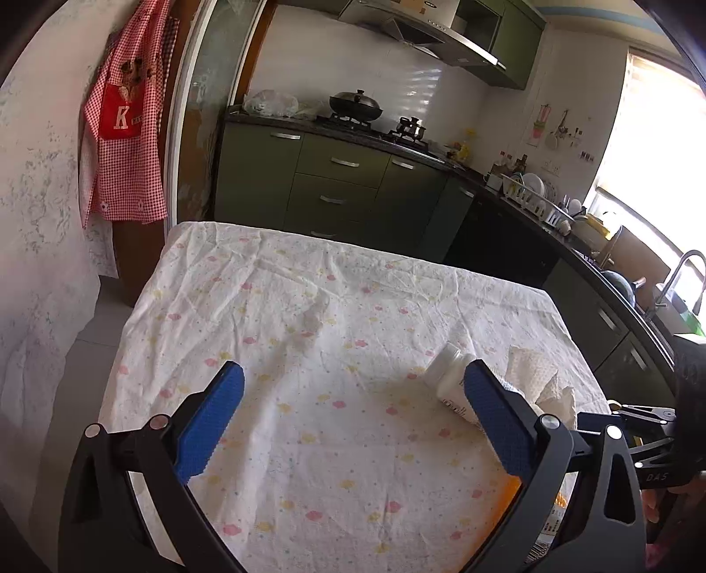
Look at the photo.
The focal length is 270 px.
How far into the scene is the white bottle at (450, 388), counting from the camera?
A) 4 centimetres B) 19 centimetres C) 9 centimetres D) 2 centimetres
B
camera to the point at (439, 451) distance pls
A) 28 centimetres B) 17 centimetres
B
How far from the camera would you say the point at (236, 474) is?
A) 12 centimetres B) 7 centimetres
A
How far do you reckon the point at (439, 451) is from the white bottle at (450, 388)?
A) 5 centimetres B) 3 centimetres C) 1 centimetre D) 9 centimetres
A
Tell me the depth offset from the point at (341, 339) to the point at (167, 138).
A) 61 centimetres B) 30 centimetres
B
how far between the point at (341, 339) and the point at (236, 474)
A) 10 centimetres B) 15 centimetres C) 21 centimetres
B
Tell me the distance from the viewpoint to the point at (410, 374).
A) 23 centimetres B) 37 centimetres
A
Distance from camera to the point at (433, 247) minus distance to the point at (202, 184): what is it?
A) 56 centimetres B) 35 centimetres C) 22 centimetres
A
